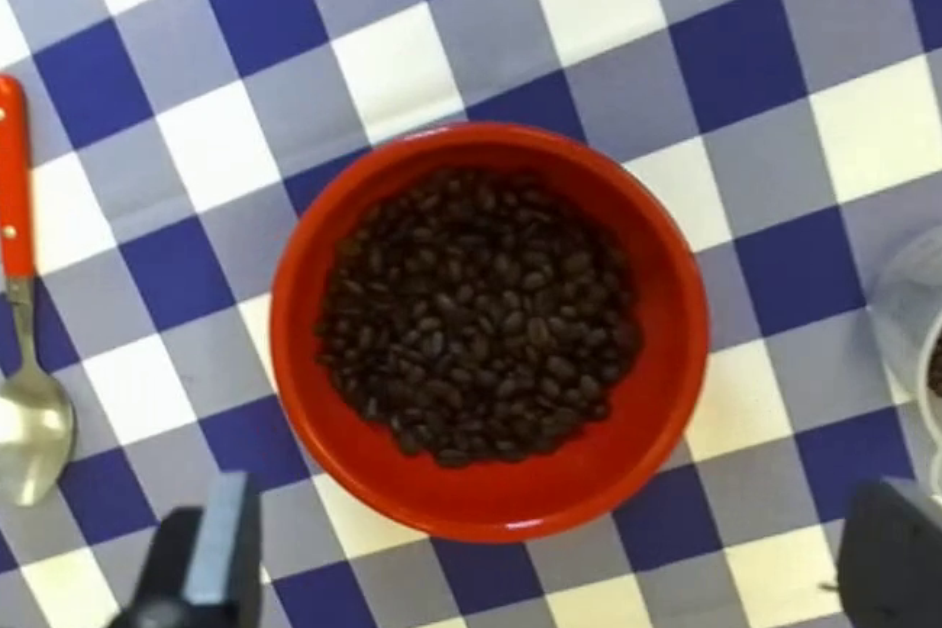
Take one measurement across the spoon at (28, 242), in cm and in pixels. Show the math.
Physical size ≈ 19.0 cm
Opposite edges: (25, 100), (34, 503)
Size in pixels = √((34 − 25)² + (503 − 100)²) = 403 px
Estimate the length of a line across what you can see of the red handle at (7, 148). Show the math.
Physical size ≈ 8.7 cm
Opposite edges: (2, 74), (17, 277)
Size in pixels = √((17 − 2)² + (277 − 74)²) = 204 px
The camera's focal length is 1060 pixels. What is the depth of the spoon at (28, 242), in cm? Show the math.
Distance from the camera = focal length × physical size / size in pixels = 1060 × 19.0 / 403 = 50.0 cm
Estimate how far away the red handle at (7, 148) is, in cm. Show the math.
Distance from the camera = focal length × physical size / size in pixels = 1060 × 8.7 / 204 = 45.2 cm
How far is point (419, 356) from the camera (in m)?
0.439
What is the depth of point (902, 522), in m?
0.143
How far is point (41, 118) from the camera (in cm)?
45.5
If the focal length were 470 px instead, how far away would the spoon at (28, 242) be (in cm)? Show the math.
Distance from the camera = focal length × physical size / size in pixels = 470 × 19.0 / 403 = 22.2 cm
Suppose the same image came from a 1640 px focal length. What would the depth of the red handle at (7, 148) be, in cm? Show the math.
Distance from the camera = focal length × physical size / size in pixels = 1640 × 8.7 / 204 = 69.9 cm
